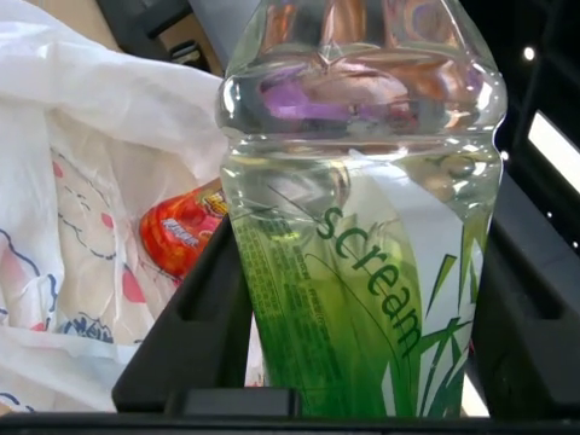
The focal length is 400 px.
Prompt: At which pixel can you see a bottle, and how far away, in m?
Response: (365, 230), 0.075 m

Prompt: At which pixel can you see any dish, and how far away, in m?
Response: Not in frame.

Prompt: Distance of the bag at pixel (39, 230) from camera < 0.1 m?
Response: No.

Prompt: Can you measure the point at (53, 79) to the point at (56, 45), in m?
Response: 0.020 m.

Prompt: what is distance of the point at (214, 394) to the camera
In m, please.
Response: 0.065 m.

